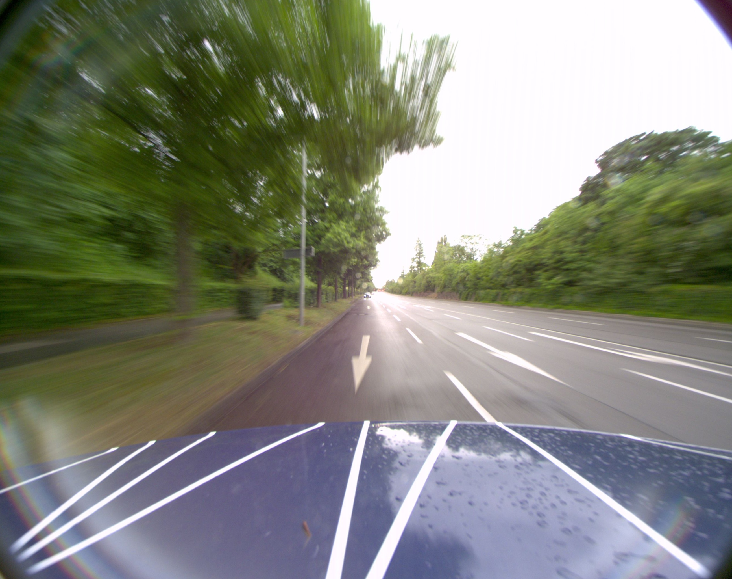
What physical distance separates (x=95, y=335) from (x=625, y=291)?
21.7 m

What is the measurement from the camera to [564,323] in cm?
1217

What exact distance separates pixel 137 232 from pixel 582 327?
19221mm

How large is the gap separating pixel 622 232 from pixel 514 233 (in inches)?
478

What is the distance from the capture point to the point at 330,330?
11294 millimetres

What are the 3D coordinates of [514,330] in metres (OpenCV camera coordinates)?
(5.85, 1.53, 10.23)

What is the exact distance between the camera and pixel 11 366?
3.76 m

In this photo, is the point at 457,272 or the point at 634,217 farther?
the point at 457,272

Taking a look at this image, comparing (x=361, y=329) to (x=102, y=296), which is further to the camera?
(x=361, y=329)

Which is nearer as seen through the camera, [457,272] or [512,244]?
[512,244]

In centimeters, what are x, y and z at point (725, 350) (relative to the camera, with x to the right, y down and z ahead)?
(903, 148, 649)

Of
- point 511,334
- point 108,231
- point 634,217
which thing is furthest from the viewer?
point 634,217

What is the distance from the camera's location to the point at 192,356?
443cm

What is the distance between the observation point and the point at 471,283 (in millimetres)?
31558

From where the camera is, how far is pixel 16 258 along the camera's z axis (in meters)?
6.55

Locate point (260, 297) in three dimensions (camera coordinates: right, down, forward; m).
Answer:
(-3.52, 0.18, 8.45)

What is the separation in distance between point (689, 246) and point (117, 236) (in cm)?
2495

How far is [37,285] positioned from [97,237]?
756 cm

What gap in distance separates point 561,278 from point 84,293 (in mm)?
24251

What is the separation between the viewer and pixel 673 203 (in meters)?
12.2

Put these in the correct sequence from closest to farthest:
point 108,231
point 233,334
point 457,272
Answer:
point 233,334
point 108,231
point 457,272

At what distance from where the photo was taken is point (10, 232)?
6.37 m

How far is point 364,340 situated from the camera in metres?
8.77
